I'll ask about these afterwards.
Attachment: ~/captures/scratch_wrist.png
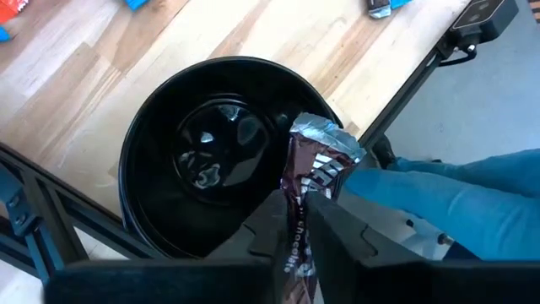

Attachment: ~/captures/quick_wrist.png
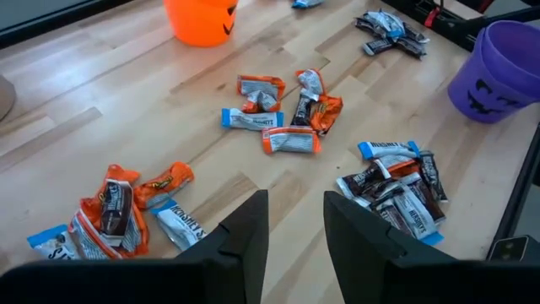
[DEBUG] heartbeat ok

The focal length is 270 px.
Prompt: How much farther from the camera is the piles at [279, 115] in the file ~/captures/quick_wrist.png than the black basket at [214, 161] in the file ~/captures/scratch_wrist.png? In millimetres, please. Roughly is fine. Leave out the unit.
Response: 155

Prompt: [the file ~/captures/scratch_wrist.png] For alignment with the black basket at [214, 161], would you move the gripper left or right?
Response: left

